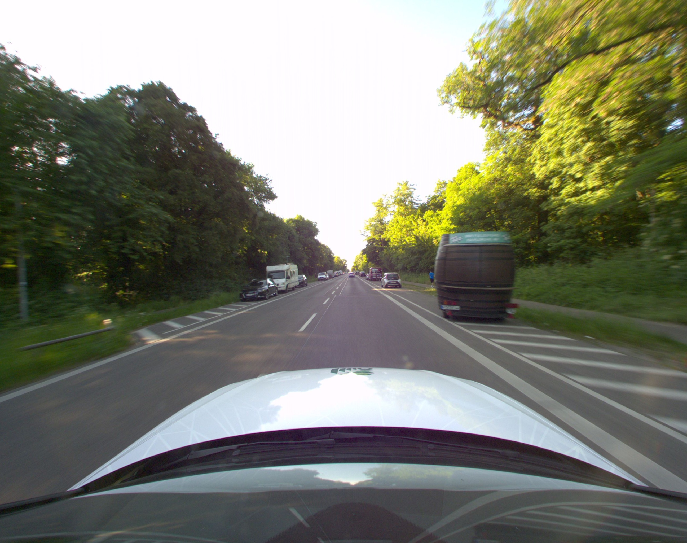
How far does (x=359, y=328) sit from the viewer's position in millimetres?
6942

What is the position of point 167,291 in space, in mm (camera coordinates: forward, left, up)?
(18159, 12770, -1479)

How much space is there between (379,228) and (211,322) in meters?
68.8

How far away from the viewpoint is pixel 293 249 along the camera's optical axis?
202 feet

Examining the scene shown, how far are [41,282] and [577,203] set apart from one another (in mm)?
28496

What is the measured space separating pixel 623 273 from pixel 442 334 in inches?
345

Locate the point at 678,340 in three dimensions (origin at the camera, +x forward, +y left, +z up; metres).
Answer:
(5.47, -7.03, -1.47)

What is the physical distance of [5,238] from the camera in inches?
446

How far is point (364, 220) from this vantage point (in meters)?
77.9

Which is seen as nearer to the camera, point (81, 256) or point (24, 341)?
point (24, 341)

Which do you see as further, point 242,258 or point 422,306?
point 242,258

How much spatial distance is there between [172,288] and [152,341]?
14.0 metres

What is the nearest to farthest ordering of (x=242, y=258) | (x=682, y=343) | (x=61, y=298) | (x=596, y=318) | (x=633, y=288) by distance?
(x=682, y=343) < (x=596, y=318) < (x=633, y=288) < (x=61, y=298) < (x=242, y=258)

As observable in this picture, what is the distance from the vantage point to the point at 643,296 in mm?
8322

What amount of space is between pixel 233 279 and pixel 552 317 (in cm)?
2789

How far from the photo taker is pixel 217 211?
58.0 ft

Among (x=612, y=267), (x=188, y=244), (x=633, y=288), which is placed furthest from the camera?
(x=188, y=244)

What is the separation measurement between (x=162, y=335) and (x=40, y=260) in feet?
33.5

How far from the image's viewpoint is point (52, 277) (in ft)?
40.9

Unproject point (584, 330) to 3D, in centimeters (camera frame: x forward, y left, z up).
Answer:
(626, -574, -145)

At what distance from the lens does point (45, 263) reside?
483 inches

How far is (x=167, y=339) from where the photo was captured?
267 inches

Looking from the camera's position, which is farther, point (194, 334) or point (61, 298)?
point (61, 298)
